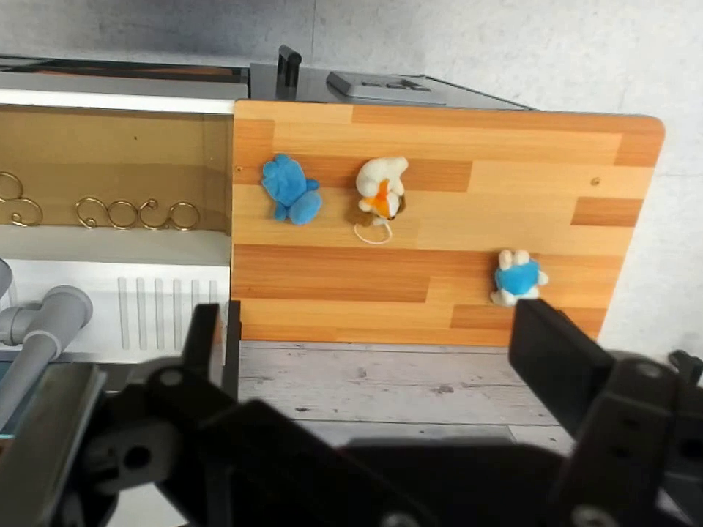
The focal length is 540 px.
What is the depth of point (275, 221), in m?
0.529
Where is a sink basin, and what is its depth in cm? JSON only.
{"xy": [58, 157], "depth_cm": 58.5}
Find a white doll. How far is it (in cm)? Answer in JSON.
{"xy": [382, 176], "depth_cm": 50.6}
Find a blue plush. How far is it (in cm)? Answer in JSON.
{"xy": [291, 189], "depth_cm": 49.4}
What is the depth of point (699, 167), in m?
1.157
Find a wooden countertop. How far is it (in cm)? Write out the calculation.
Position in the image: (512, 168)
Edges: (232, 219), (632, 235)
Apparent size = sqrt((632 - 232)^2 + (235 - 219)^2) = 400 px
Real size ≈ 41.6 cm
Depth = focal length * real size / apparent size = 540 * 41.6 / 400 = 56.2 cm
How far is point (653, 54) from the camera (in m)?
1.056
